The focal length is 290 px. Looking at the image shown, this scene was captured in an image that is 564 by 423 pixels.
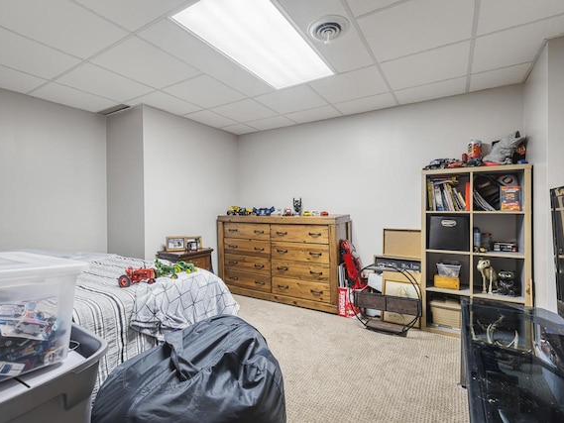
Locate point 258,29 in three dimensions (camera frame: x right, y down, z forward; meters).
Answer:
(-0.16, -1.23, 1.95)

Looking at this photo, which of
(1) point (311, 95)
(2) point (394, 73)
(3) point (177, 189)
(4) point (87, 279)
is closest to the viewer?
(4) point (87, 279)

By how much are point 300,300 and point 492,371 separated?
2.50 meters

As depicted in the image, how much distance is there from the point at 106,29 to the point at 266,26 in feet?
3.39

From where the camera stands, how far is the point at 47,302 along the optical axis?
2.30 feet

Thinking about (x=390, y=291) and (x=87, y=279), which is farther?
(x=390, y=291)

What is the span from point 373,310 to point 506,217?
1603 mm

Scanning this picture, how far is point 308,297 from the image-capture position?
3456mm

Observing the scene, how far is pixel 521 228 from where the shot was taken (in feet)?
8.64

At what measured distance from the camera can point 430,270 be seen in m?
3.11

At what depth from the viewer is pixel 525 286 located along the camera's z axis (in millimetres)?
2510

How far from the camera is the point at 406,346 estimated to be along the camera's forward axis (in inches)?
99.9

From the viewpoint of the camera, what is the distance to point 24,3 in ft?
5.32

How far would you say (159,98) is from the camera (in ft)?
10.0

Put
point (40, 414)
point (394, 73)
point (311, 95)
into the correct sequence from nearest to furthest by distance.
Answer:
point (40, 414)
point (394, 73)
point (311, 95)

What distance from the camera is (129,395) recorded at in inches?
40.1

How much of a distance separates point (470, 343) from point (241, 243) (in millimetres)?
3008

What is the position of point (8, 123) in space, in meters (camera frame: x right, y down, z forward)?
(-2.68, -0.86, 2.80)

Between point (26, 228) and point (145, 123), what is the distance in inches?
63.2

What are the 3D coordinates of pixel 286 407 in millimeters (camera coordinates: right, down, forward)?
(29, 1183, 1743)

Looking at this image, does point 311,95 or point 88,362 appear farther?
point 311,95

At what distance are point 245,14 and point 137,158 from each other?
2161 mm

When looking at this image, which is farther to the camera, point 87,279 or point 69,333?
point 87,279
